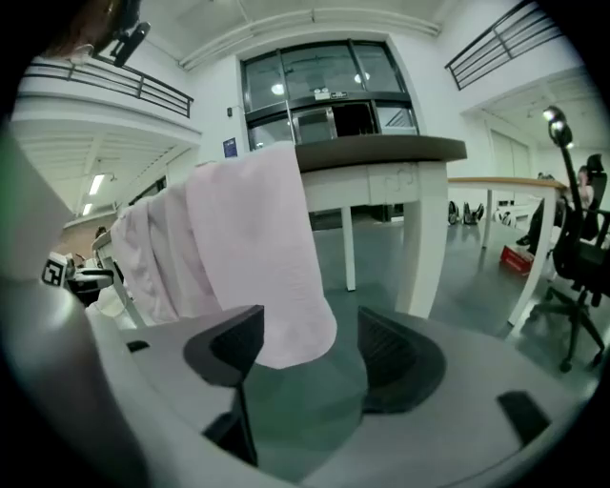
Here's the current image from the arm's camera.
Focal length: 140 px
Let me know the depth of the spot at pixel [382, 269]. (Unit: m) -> roughly 1.262m
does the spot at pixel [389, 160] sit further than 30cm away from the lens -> no
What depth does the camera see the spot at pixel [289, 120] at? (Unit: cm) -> roughly 230.6cm
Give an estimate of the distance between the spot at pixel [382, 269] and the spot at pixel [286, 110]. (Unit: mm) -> roughly 3175mm
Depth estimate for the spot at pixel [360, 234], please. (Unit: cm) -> roughly 228.5cm
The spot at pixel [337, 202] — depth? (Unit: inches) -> roughly 6.6in
